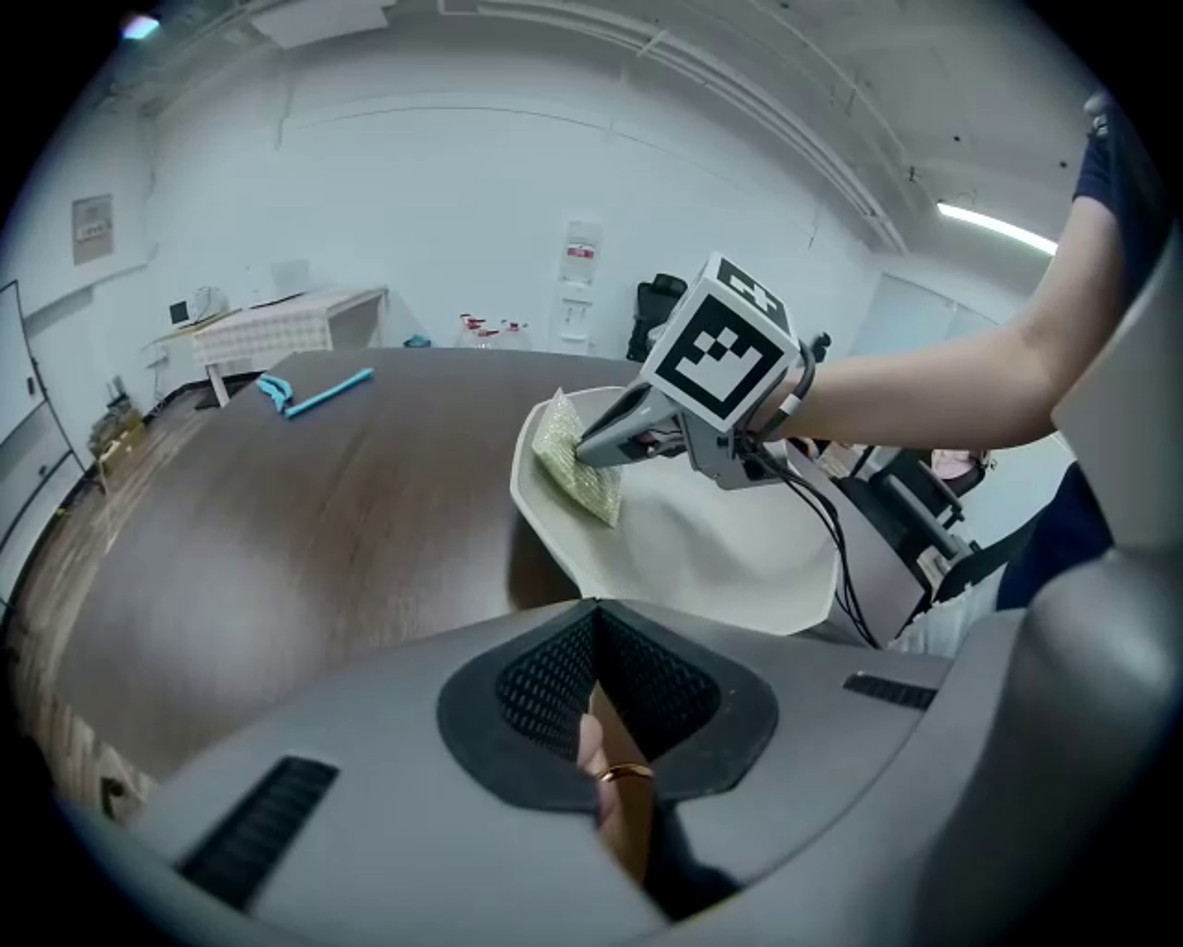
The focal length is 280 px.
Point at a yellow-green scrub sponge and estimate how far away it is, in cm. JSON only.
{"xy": [594, 489], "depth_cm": 26.6}
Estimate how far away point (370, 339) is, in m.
1.870
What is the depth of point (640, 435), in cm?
22.3
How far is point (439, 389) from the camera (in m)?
0.443
